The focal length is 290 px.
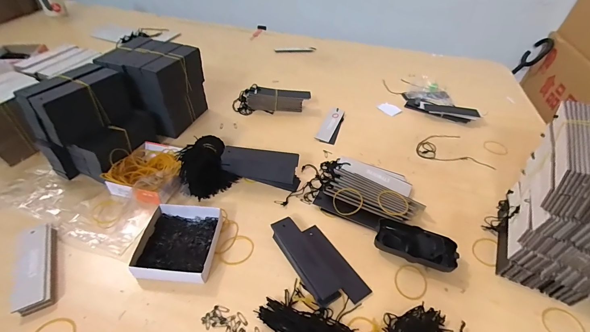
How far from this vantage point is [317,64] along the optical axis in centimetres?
87.3

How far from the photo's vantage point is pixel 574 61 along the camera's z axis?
1028 millimetres

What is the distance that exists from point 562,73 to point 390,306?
122.0cm

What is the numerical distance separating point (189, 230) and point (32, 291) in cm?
18.6

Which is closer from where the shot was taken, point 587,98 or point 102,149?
point 102,149

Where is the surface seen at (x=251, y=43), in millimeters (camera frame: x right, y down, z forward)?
(-145, -407, 968)

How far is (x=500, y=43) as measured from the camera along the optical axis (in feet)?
4.216

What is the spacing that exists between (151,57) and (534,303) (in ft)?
2.305

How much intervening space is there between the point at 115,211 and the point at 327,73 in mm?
629

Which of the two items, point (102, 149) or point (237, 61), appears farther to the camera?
point (237, 61)

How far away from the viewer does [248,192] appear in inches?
20.02

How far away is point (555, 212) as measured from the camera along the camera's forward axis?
32.4cm

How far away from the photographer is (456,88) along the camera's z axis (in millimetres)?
816

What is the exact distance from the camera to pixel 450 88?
32.20 inches

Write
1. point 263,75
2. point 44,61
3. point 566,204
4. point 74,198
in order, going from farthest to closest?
point 263,75 > point 44,61 > point 74,198 > point 566,204

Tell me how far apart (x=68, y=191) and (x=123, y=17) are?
0.797 m

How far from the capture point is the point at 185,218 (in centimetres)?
44.7

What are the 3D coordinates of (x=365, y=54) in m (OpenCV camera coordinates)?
(0.228, -0.357, 0.939)

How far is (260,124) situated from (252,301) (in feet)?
1.290

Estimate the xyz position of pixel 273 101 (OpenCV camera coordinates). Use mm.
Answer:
(-49, -148, 673)

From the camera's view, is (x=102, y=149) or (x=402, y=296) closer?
(x=402, y=296)

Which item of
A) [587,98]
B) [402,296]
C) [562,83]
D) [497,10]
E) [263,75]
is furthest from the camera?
[497,10]

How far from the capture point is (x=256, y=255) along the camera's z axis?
420 millimetres
